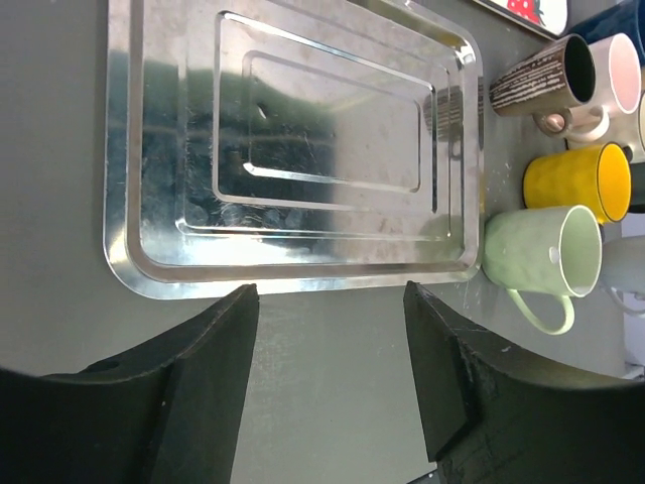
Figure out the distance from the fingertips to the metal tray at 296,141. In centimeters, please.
Around 18 cm
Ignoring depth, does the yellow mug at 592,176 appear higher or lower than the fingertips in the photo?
Higher
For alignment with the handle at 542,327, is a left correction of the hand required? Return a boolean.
False
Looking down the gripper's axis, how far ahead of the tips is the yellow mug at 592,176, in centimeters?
Around 23 cm
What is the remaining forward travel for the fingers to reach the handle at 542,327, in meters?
Around 0.13 m
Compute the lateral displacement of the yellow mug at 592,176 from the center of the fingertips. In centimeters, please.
27 cm right
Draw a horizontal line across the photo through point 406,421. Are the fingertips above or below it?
Above
